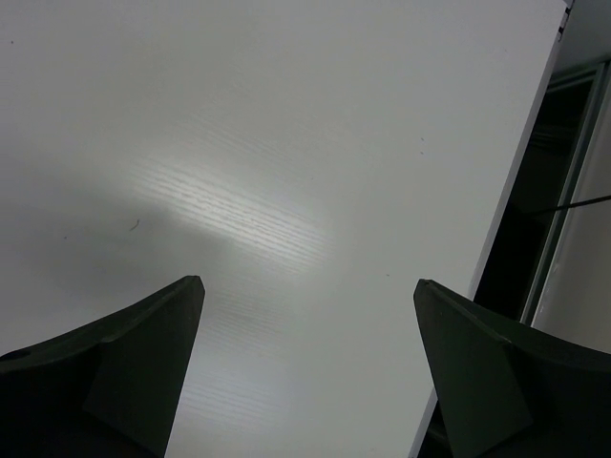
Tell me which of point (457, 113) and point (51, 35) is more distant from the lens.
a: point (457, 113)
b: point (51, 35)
a: point (457, 113)
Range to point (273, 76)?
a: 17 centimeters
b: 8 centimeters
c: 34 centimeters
c: 34 centimeters
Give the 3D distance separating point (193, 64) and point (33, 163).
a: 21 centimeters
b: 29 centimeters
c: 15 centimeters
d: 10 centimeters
c: 15 centimeters
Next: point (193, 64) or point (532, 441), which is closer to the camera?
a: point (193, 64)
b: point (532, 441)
b: point (532, 441)
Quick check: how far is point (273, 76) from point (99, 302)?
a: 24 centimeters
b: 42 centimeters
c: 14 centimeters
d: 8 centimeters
a: 24 centimeters
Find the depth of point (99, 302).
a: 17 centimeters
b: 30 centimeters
b: 30 centimeters
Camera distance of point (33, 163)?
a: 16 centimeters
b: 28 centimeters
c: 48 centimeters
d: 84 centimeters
b: 28 centimeters
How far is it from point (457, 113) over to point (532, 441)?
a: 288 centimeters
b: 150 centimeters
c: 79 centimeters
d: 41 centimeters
d: 41 centimeters
